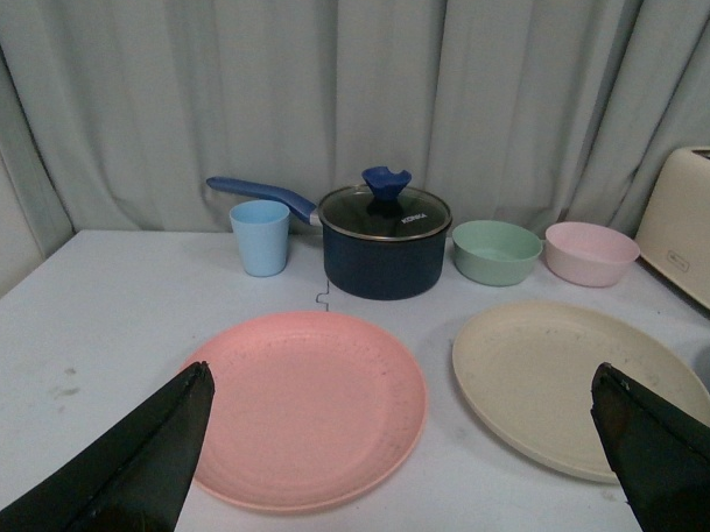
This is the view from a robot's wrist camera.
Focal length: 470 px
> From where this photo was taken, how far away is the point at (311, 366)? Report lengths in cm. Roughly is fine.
approx. 47 centimetres
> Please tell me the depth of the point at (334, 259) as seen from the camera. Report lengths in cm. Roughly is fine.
approx. 58 centimetres
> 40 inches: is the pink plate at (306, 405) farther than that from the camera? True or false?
false
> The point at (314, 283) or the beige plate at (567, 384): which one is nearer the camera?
the beige plate at (567, 384)
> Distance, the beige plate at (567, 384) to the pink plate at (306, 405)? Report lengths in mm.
approx. 252 millimetres
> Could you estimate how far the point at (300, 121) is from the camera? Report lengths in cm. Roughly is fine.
approx. 61 centimetres
